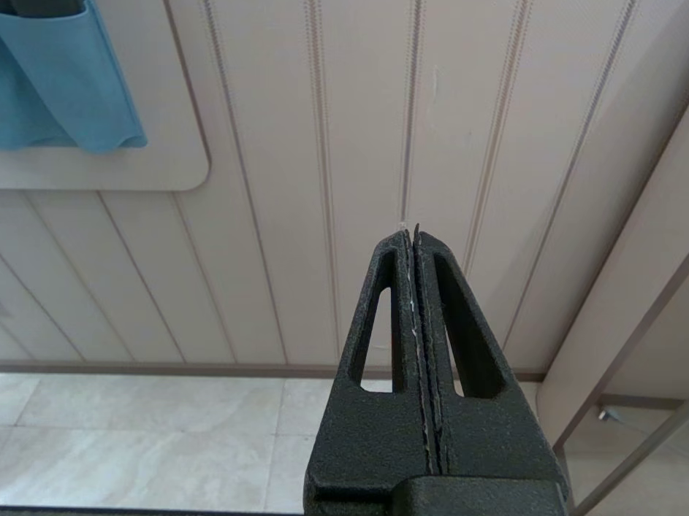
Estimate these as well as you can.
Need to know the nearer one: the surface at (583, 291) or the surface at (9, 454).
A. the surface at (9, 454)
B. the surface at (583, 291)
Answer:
B.
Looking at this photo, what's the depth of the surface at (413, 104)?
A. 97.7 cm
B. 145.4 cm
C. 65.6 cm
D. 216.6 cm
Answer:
C.
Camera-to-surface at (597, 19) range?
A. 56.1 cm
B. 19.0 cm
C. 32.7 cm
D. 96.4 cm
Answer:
A.
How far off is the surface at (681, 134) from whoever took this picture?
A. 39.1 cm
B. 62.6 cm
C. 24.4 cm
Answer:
B.
